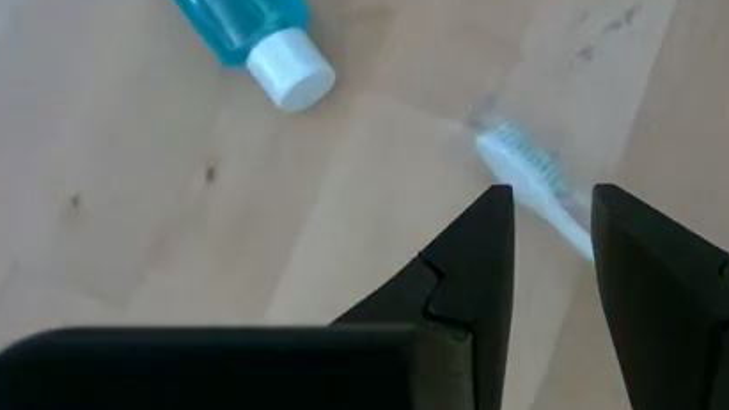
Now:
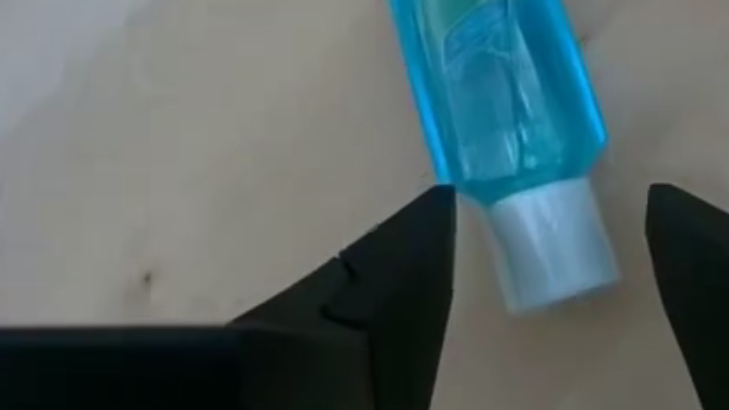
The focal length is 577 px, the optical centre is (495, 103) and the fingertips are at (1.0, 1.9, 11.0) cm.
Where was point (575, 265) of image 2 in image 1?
[295, 68]
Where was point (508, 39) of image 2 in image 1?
out of view
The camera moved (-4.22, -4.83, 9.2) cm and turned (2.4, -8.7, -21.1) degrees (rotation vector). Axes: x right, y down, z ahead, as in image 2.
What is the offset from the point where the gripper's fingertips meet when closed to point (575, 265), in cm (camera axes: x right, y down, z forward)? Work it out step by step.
In image 1: (295, 68)
Lens distortion: small
Without the rotation = (295, 68) rotated by (-2.4, 8.7, 21.1) degrees = (408, 41)
Parallax in y = 41 - 265 = -224 px
Pixels from centre = 41 - 103 = -62 px
Depth = (focal length * move down - pixels from centre * move ahead) / parallax = (577 * (-4.83) - (-62) * 9.2) / (-224) = (-2786.91 - (-570.4)) / (-224) = -2216.51 / (-224) = 9.9 cm
Right of the camera = (x - centre x) * depth / focal length = (575 - 495) * 9.9 / 577 = 1.4 cm
Down from the camera = (y - centre y) * depth / focal length = (265 - 103) * 9.9 / 577 = 2.8 cm
Offset = (right, down, depth) - fingertips = (1.4, 2.8, 9.9) - (1.0, 1.9, 11.0) = (0.4, 0.9, -1.1) cm
Between the fingers? yes
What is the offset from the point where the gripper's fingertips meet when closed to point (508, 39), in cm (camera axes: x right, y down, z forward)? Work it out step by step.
In image 1: out of view, so can't triangulate
Estimated depth ≈ 11.1 cm
Right of the camera = (x - centre x) * depth / focal length = (508 - 495) * 11.1 / 577 = 0.3 cm
Down from the camera = (y - centre y) * depth / focal length = (39 - 103) * 11.1 / 577 = -1.2 cm
Offset = (right, down, depth) - fingertips = (0.3, -1.2, 11.1) - (1.0, 1.9, 11.0) = (-0.7, -3.1, 0.1) cm
Between the fingers? no
